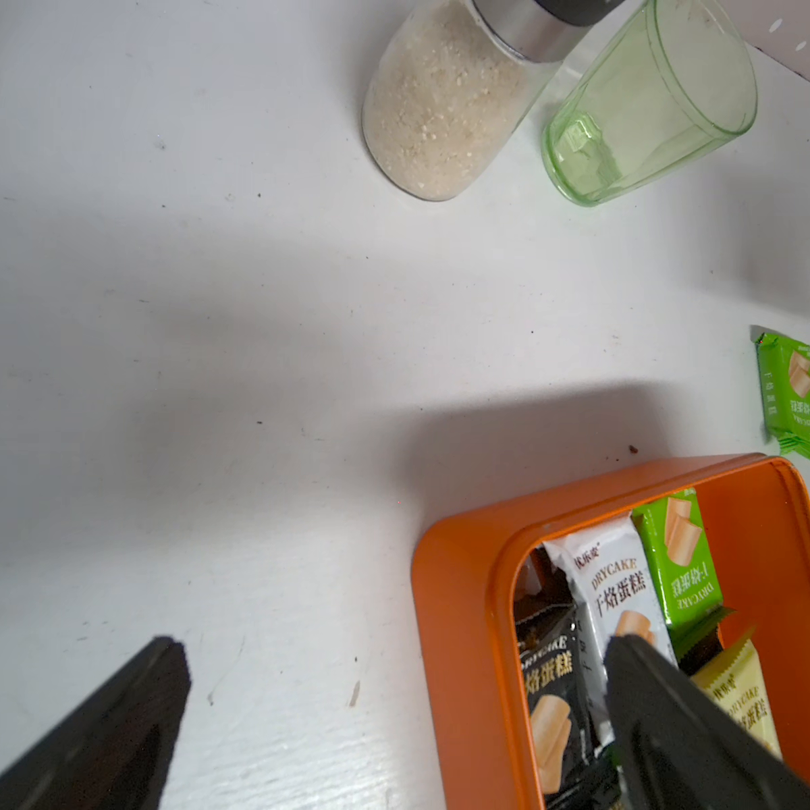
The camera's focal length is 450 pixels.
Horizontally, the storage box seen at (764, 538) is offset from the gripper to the right.
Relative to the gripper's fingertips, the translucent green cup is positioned 11.4 cm right, 10.6 cm up and 16.8 cm forward.
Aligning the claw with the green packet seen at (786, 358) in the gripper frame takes 26.8 cm right and 3.1 cm down.
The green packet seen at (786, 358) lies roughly 35.4 cm from the fingertips.
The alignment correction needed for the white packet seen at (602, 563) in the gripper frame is 8.3 cm right and 5.3 cm down.
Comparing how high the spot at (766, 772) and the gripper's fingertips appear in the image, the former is lower.
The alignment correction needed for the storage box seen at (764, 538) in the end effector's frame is 18.7 cm right and 7.7 cm down.
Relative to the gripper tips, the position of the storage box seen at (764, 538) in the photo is higher.
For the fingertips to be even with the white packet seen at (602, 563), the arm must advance 7.4 cm.
